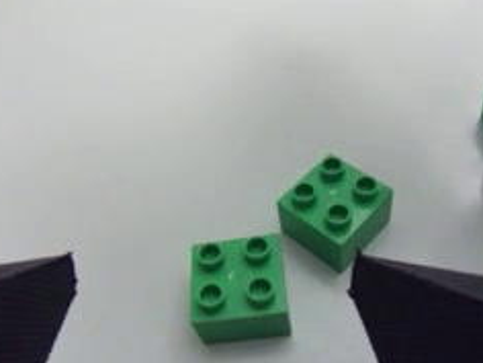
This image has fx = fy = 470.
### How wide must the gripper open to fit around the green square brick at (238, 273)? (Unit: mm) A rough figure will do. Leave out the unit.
30

